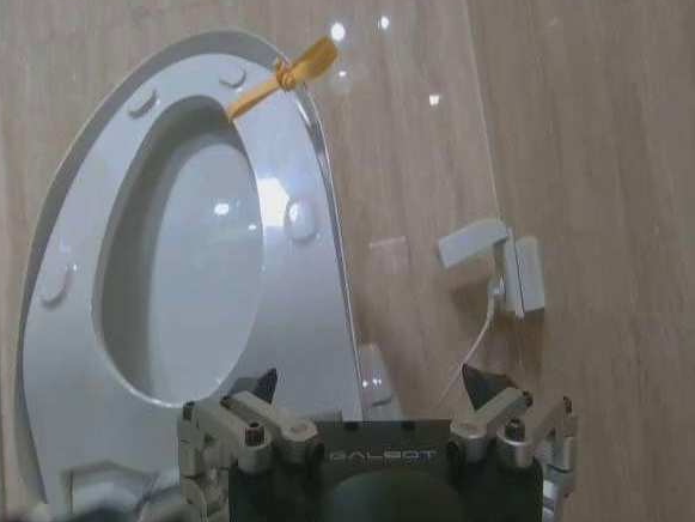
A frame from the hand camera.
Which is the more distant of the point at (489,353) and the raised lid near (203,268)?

point at (489,353)

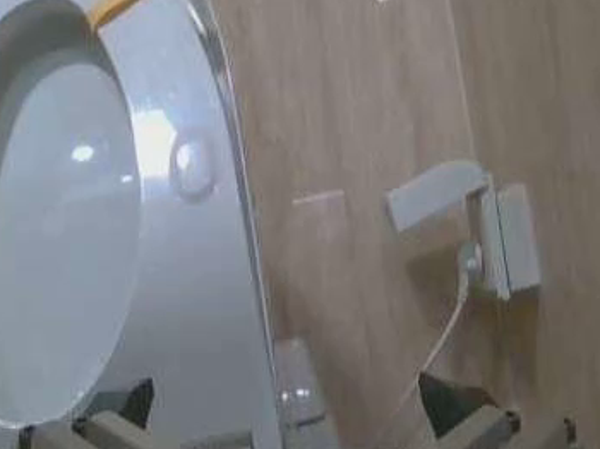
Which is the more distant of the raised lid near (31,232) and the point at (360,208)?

point at (360,208)

